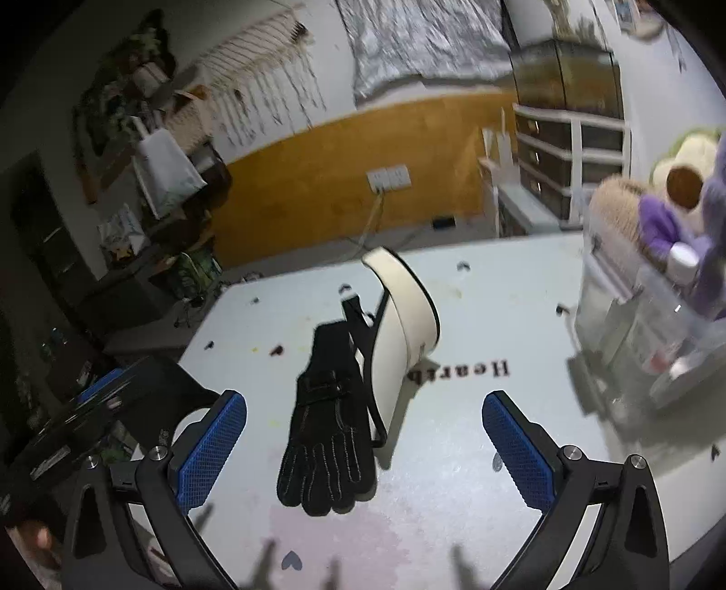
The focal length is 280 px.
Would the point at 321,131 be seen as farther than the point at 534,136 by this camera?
Yes

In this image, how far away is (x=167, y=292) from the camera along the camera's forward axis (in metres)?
1.331

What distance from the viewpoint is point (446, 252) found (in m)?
0.603

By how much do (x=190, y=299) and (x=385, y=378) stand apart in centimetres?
145.5

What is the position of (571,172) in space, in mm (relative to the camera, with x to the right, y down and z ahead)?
(472, -322, 451)

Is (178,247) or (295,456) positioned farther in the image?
(178,247)

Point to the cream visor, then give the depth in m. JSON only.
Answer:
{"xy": [403, 326], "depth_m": 0.307}

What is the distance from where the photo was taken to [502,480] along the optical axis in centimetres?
24.4

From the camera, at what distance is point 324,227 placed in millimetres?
1243

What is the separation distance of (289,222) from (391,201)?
489 mm

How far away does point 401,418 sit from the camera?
347 mm

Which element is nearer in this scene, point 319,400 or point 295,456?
point 295,456

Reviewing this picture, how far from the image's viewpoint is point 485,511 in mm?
225

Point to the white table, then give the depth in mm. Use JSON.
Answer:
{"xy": [477, 317], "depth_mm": 436}

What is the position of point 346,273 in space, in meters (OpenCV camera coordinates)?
(-0.045, -0.090, 0.647)

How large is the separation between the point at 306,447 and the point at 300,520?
0.328 ft

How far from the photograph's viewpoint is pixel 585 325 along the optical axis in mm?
312

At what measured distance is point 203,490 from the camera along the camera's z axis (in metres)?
0.066

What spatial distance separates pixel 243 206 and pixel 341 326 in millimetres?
1095
